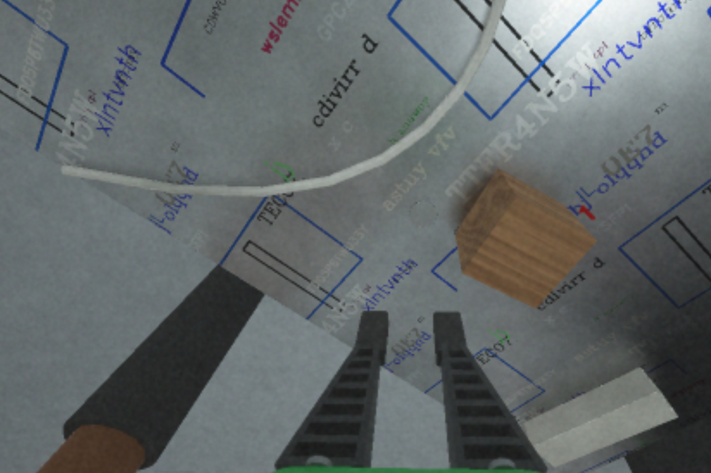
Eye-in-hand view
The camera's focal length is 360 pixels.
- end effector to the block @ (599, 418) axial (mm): 97
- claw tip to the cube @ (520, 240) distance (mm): 87
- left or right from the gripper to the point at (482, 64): right
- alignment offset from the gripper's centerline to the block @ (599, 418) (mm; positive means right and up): [155, -168]
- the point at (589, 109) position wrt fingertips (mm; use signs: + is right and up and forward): [99, 63, 112]
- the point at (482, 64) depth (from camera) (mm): 193
